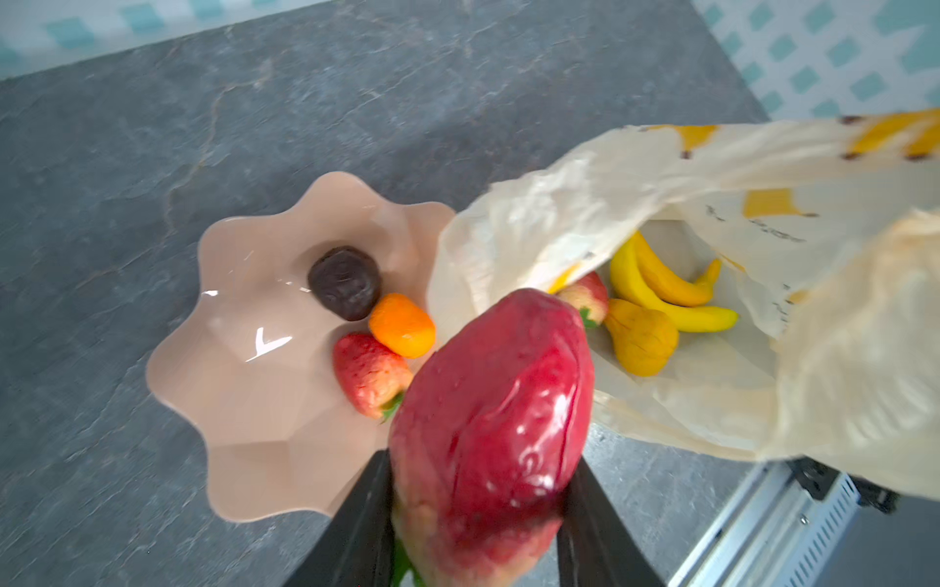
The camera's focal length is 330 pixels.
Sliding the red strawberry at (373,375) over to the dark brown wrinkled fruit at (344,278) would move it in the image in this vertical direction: up.
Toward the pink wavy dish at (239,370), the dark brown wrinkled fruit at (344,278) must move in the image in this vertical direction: down.
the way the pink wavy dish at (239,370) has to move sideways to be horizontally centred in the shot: right.
